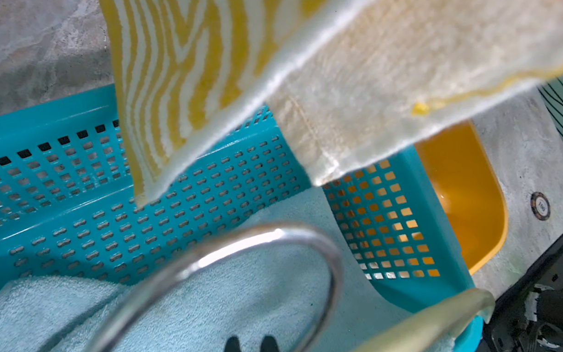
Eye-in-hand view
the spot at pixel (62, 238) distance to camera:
0.23 metres
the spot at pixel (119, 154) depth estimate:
0.22 metres
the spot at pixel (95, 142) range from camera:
0.19 metres
